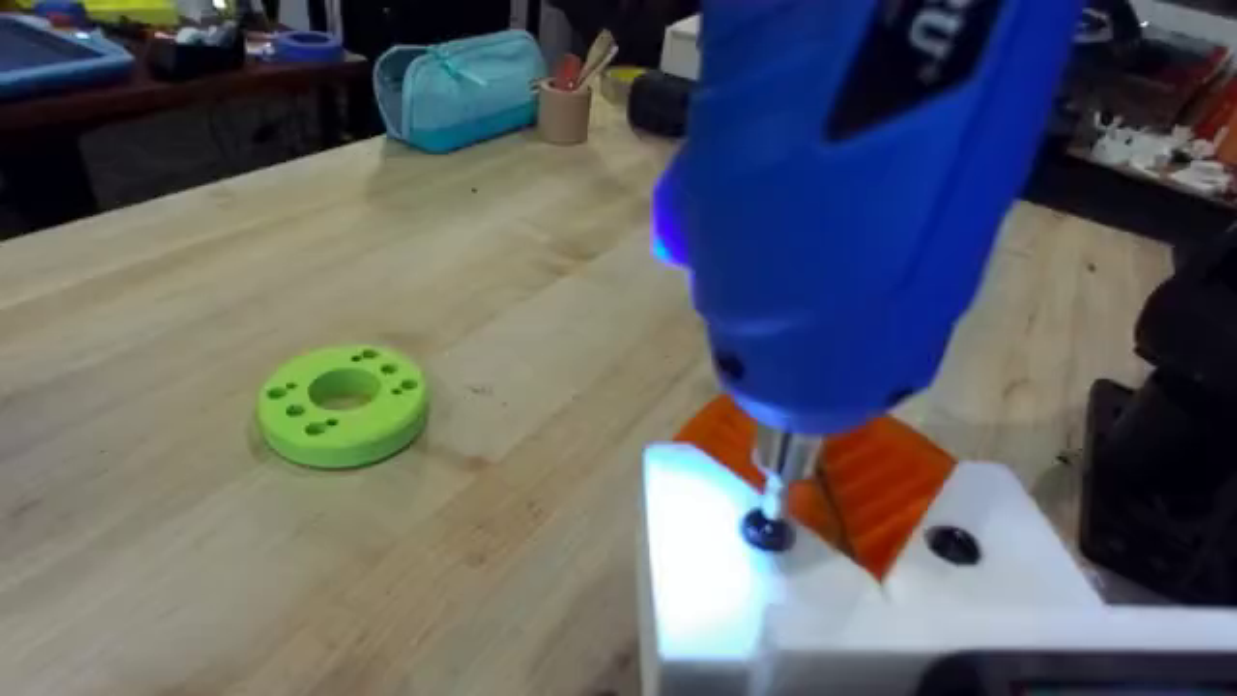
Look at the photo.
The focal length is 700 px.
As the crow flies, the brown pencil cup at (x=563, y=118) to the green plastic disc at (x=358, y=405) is 49 centimeters.
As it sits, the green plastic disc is 2 centimeters tall.
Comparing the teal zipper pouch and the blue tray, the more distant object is the blue tray.
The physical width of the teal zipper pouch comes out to 10 centimeters.
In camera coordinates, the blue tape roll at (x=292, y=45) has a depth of 125 centimeters.
